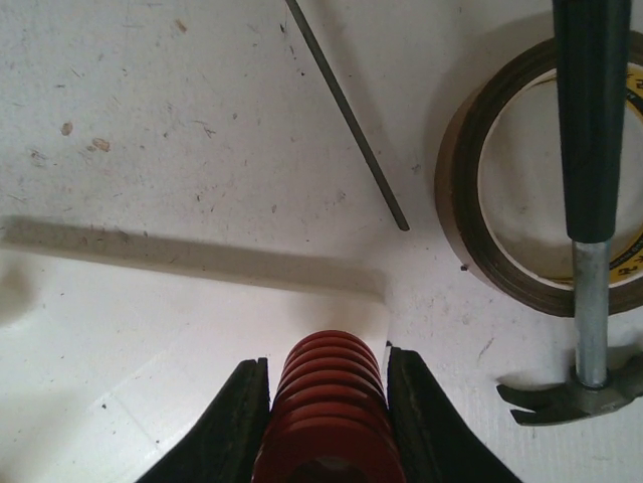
d_depth(the spot at pixel <539, 214>, the spot at pixel <585, 289>) = 0.031 m
depth reading for the spot at pixel <360, 284> = 0.157 m
camera range to the spot at pixel <506, 51> = 0.149 m
measured depth of the spot at pixel <86, 181> = 0.153 m
the spot at pixel <298, 104> distance from lens = 0.150 m
the spot at pixel <560, 434> observed depth = 0.163 m
